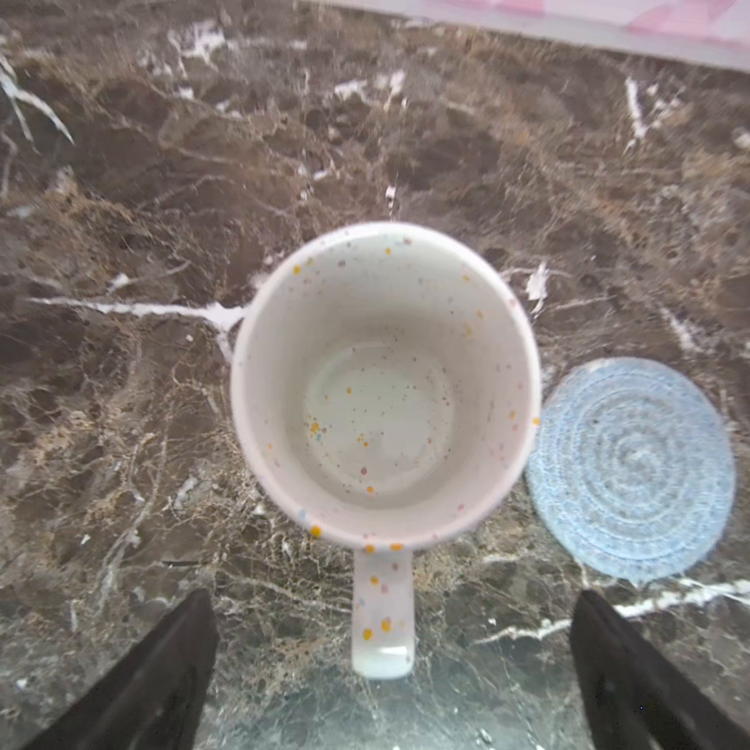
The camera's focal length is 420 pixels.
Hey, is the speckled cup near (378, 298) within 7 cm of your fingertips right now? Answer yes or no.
no

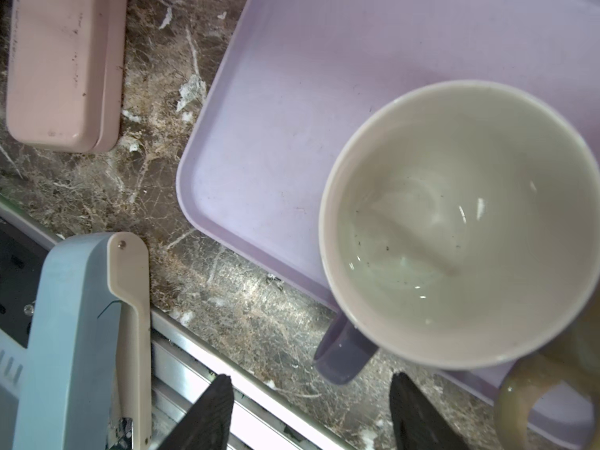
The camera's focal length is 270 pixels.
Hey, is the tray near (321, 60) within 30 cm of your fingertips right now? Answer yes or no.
yes

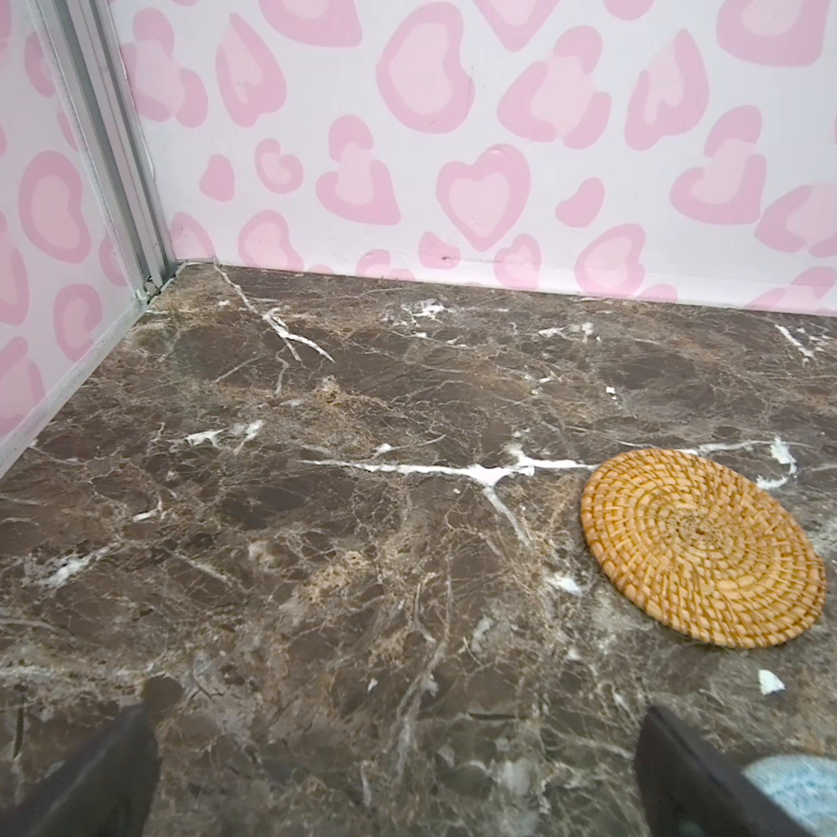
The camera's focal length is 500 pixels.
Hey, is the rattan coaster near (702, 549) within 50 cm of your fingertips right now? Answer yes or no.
yes

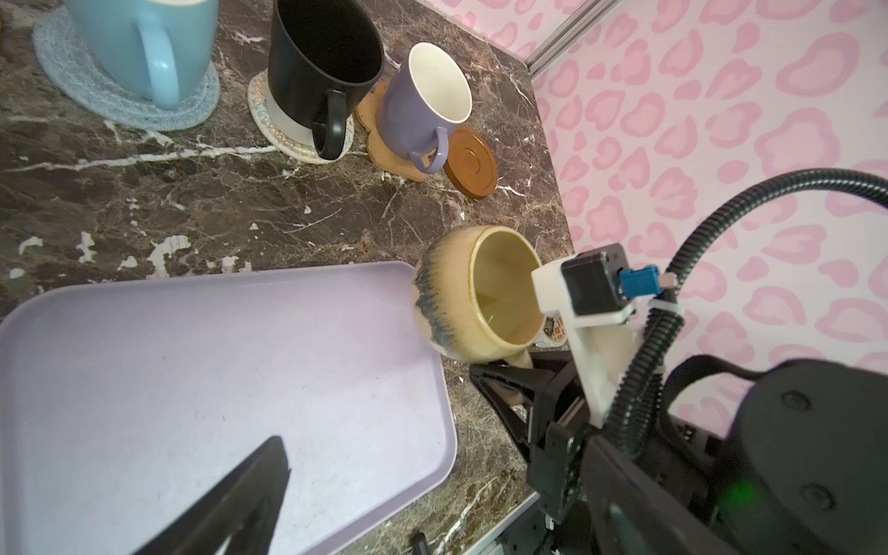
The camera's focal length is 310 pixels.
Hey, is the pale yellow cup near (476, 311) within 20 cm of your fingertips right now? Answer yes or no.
yes

